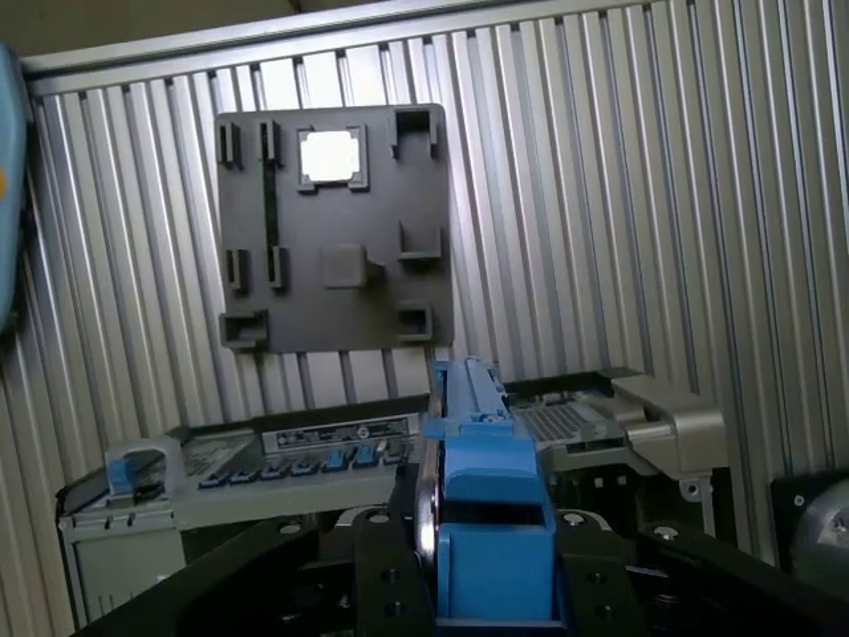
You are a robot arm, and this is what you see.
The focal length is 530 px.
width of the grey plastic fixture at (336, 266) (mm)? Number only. 203
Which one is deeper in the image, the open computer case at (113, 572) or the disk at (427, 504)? open computer case
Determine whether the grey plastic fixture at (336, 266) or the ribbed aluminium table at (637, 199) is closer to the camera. grey plastic fixture
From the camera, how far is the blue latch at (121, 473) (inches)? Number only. 12.7
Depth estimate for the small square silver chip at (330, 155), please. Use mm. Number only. 454
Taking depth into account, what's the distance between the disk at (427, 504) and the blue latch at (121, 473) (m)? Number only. 0.283
